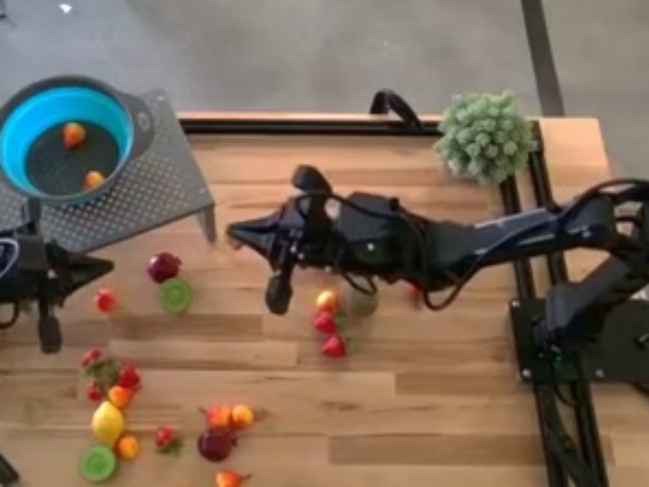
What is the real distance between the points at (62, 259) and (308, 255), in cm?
28.5
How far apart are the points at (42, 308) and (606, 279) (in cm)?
65.5
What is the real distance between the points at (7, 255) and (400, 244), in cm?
43.7
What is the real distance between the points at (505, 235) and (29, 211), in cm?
53.6
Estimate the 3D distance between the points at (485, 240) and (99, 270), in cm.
44.3
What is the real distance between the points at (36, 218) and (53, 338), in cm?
14.6
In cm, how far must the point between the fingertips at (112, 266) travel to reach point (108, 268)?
1.0
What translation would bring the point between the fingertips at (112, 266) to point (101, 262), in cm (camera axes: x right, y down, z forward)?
-1.2, -0.6, -1.0
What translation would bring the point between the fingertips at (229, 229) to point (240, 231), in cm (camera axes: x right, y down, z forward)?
1.4, 0.3, -1.4
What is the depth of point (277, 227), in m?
0.868
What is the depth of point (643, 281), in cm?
77.2
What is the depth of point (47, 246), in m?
0.831
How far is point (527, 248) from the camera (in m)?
0.737
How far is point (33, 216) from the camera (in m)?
0.818
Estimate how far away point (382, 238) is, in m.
0.743
